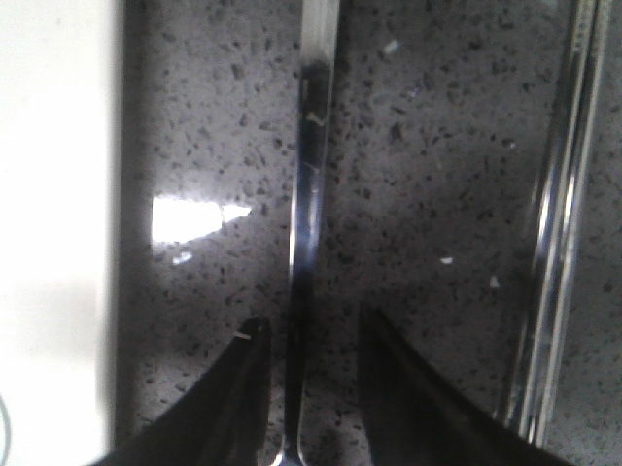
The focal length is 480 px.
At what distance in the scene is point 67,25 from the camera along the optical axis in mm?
109

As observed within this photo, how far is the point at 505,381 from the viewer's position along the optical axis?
0.131 m

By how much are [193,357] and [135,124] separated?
6.2cm

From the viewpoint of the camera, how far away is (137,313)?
12.5cm

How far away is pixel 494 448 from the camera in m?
0.063

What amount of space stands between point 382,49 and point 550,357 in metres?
0.092

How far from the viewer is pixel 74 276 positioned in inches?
4.79

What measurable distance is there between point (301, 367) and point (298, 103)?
2.70 inches

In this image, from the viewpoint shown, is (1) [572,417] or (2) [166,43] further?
(1) [572,417]

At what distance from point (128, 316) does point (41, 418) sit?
39 millimetres

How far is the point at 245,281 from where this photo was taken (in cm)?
12.4

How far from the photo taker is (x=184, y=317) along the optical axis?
0.413ft

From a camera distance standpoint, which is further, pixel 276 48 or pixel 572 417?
pixel 572 417

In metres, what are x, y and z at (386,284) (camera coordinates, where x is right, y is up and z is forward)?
(0.020, -0.016, 0.125)

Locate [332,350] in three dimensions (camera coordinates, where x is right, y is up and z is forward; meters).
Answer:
(0.007, -0.035, 0.129)

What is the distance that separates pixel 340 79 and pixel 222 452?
84 mm

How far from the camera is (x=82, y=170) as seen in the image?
116mm

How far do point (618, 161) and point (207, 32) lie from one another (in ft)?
0.342

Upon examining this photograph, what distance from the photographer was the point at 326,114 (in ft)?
0.376

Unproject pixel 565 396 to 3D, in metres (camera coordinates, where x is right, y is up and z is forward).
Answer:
(0.071, -0.048, 0.133)
